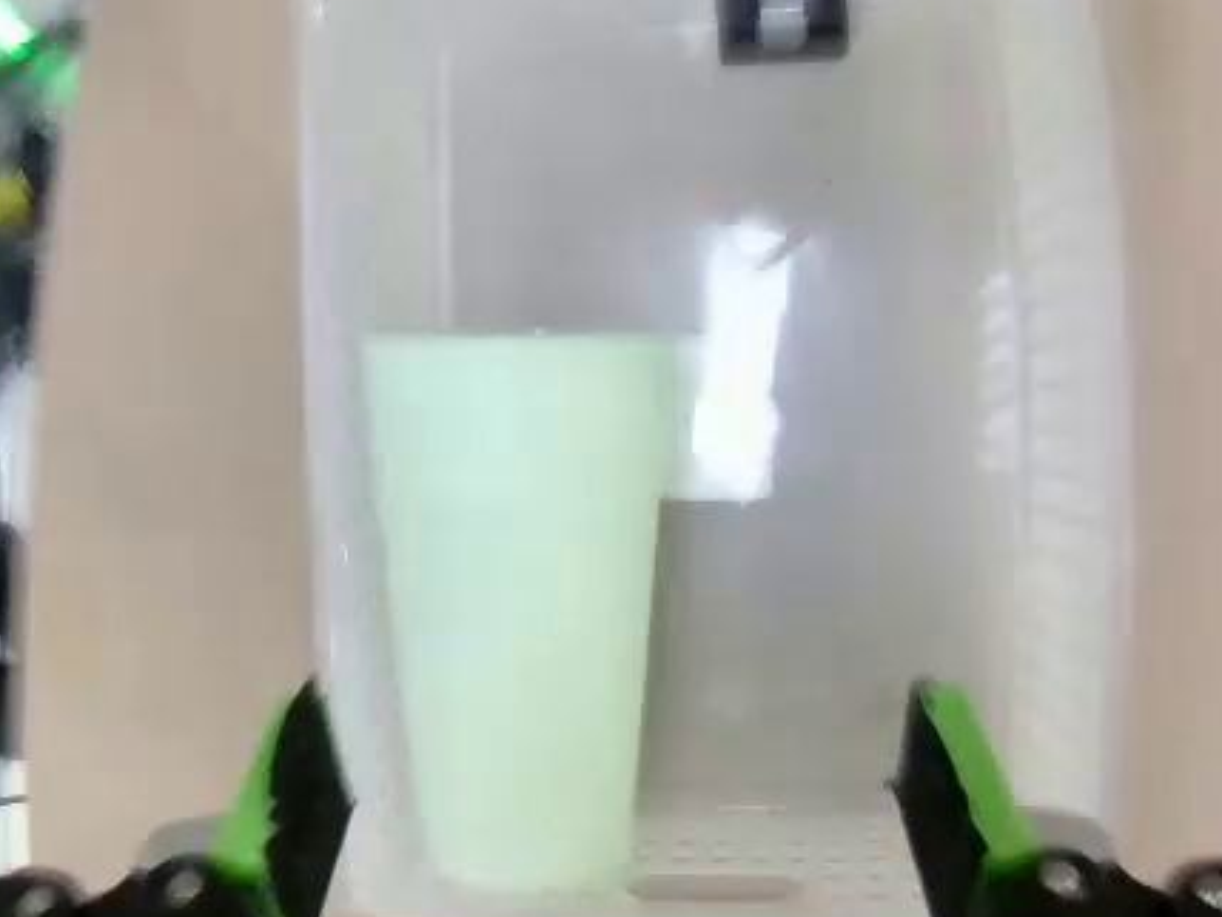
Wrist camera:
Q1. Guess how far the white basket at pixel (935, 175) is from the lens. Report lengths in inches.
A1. 13.2

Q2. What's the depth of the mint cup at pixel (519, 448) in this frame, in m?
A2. 0.244

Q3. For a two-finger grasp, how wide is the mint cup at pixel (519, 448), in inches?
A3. 2.7

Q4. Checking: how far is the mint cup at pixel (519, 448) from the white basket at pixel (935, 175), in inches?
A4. 7.2

